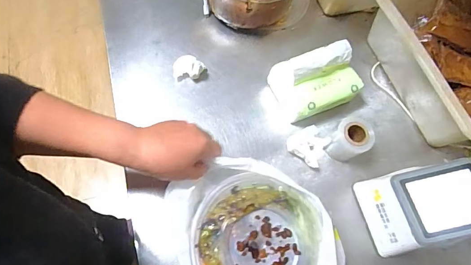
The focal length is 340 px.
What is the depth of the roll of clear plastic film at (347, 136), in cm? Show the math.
Opposite edges: (363, 119), (341, 161)
Real span ≈ 7.1 cm
Apparent span = √((363 - 341)² + (161 - 119)²) = 47 px
Distance = focal length × real span / apparent span = 340 × 7.1 / 47 = 51.4 cm
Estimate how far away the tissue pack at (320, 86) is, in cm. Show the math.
Opposite edges: (268, 86), (352, 54)
Real span ≈ 14.0 cm
Apparent span = √((352 - 268)² + (86 - 54)²) = 90 px
Distance = focal length × real span / apparent span = 340 × 14.0 / 90 = 52.9 cm
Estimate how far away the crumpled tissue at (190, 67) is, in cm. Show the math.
Opposite edges: (172, 68), (207, 69)
Real span ≈ 5.9 cm
Apparent span = √((207 - 172)² + (69 - 68)²) = 35 px
Distance = focal length × real span / apparent span = 340 × 5.9 / 35 = 57.3 cm
